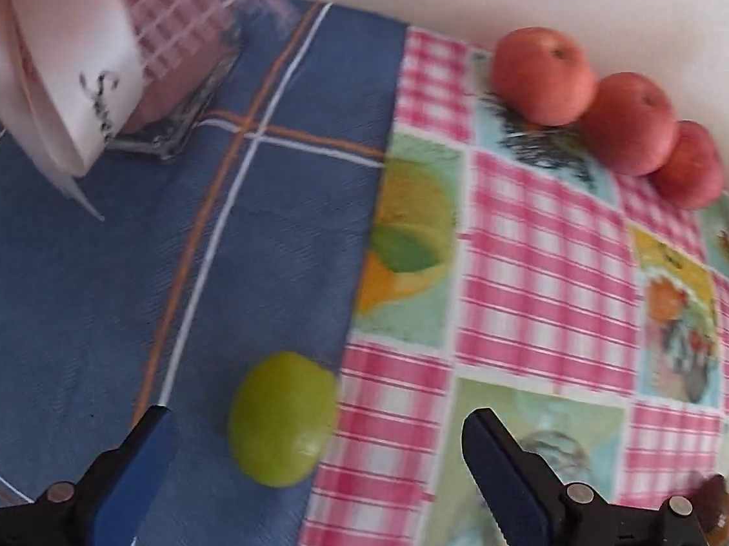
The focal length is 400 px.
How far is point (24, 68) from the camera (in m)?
0.07
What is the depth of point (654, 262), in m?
0.20
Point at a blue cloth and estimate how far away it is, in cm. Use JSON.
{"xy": [52, 298], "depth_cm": 16.6}
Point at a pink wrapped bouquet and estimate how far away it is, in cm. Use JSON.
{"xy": [104, 6], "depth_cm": 6.8}
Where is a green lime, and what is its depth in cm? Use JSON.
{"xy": [284, 418], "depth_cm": 12.8}
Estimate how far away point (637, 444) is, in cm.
16.1
